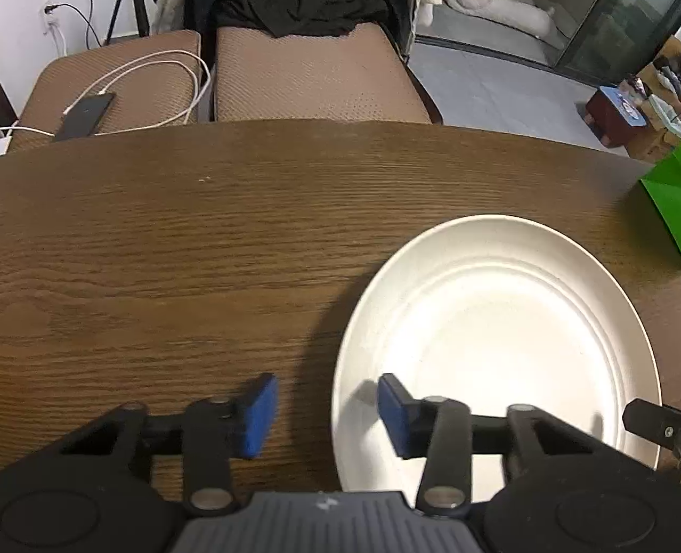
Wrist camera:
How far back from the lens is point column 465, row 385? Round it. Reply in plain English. It's about 0.2 m away.
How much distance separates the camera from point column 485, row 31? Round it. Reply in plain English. Estimated at 1.8 m.
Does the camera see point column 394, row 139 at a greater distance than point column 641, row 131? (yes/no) No.
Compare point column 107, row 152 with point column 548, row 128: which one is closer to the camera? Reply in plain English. Going with point column 107, row 152.
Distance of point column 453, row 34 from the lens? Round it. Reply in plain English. Point column 453, row 34 sits about 1.7 m away.
